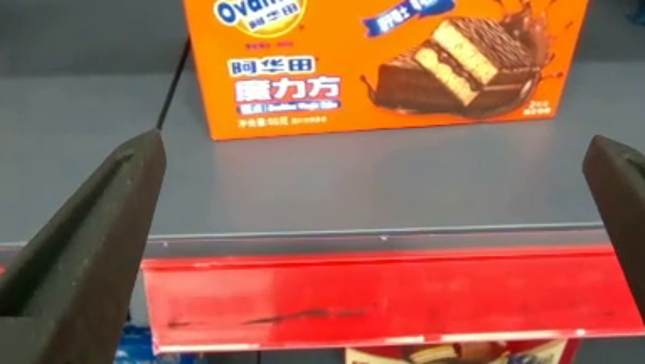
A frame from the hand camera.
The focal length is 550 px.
<question>How far is point (399, 26) from me, looking through this camera?</question>
<answer>around 242 millimetres</answer>
<question>How distant is point (484, 263) from point (346, 86)?</question>
<answer>around 102 millimetres</answer>
<question>From this vantage point, how far off is point (571, 93)?</question>
<answer>around 300 millimetres</answer>
<question>Depth check: is point (19, 169) in front of point (314, 287) from the camera's point of view? True or false?</question>
<answer>false</answer>
<question>In terms of depth, which comes first from the camera: point (346, 86) or point (484, 263)?</question>
<answer>point (484, 263)</answer>
<question>distance point (19, 169) and point (314, 287)</question>
<answer>around 154 millimetres</answer>
<question>What's the length of the vector from point (463, 61) to point (399, 26)?</question>
<answer>around 37 millimetres</answer>
<question>depth from camera for point (463, 61)</question>
<answer>around 255 millimetres</answer>
